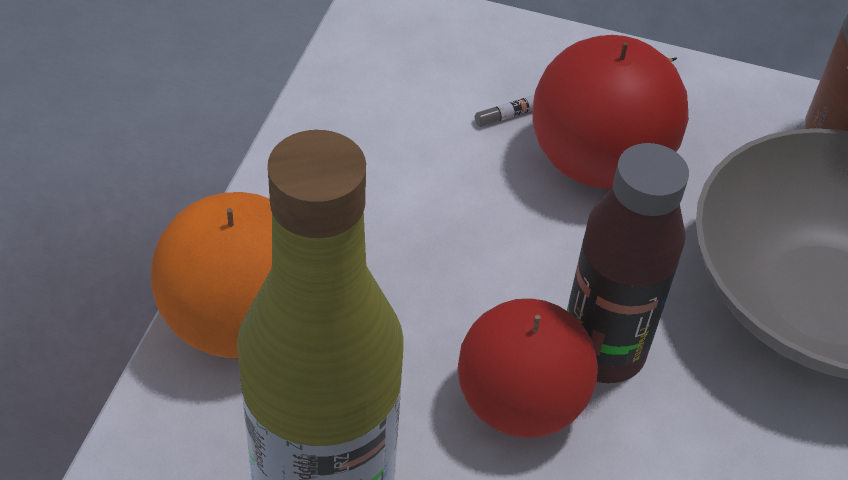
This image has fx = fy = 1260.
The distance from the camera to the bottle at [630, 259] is 0.543 metres.
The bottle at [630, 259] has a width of 0.043 metres.
